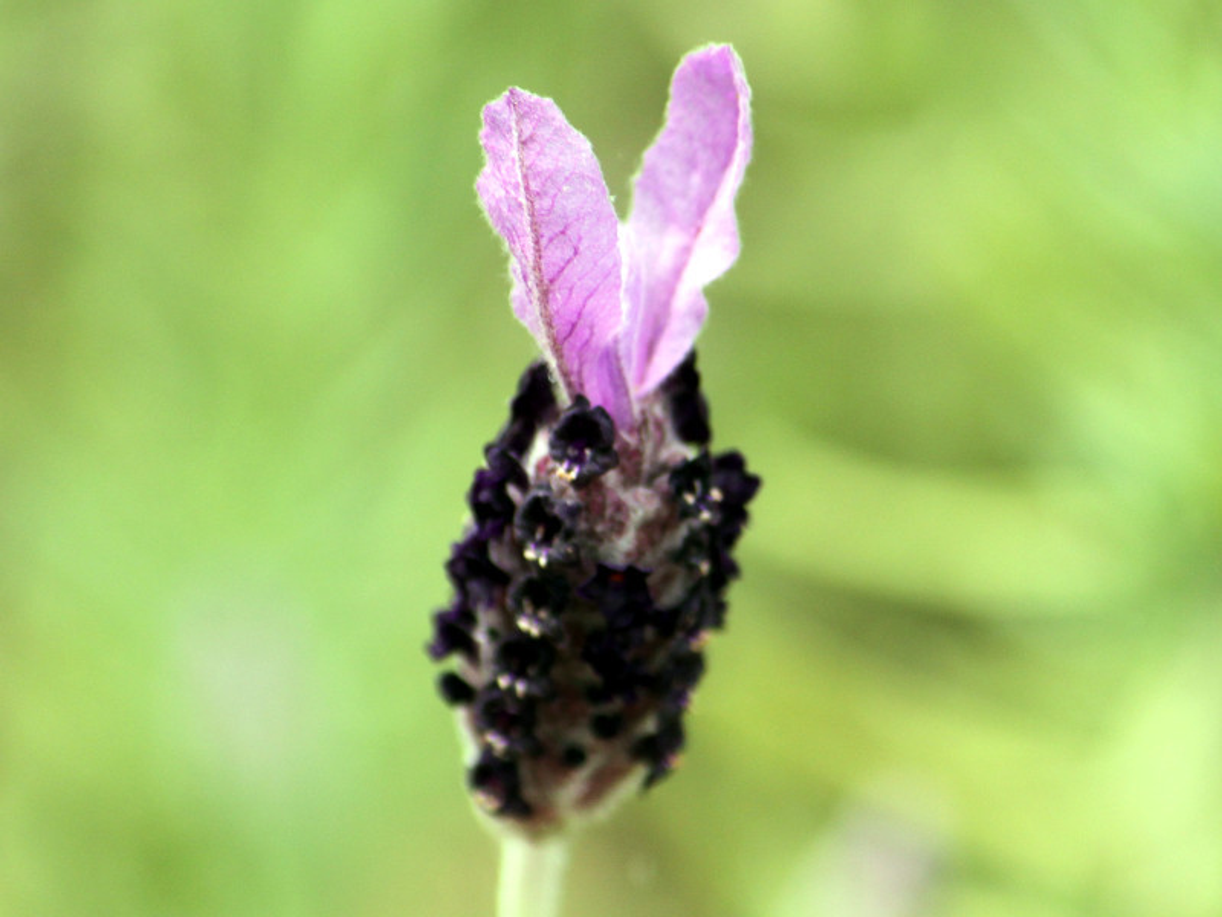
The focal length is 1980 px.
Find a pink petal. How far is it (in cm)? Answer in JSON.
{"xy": [686, 213], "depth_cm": 10.7}
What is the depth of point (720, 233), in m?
0.102
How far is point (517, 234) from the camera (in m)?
0.097
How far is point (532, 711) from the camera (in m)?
0.105
